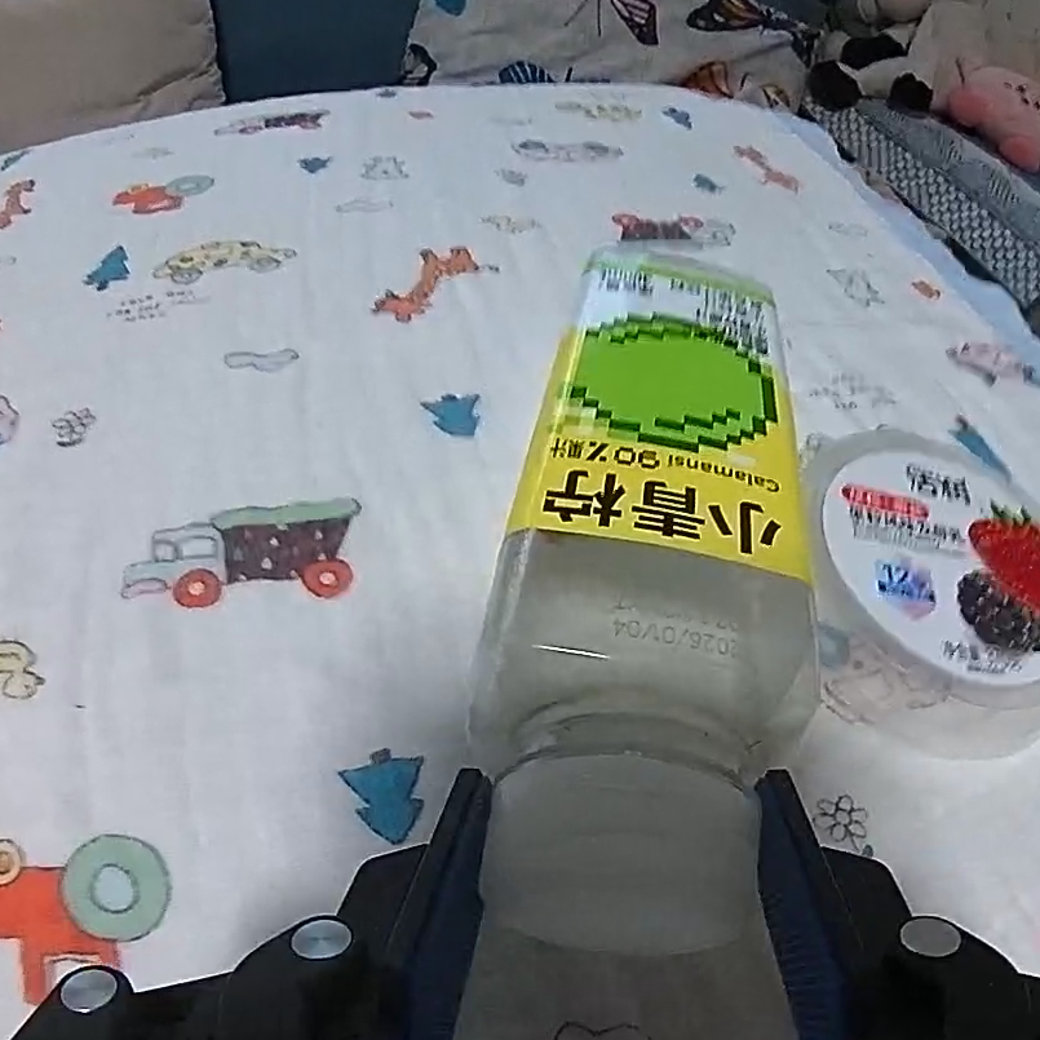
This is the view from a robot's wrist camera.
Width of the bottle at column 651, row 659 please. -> roughly 52 millimetres
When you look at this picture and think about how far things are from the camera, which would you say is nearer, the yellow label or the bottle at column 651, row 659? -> The bottle.
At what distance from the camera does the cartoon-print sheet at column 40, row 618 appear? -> The cartoon-print sheet sits about 143 millimetres away.
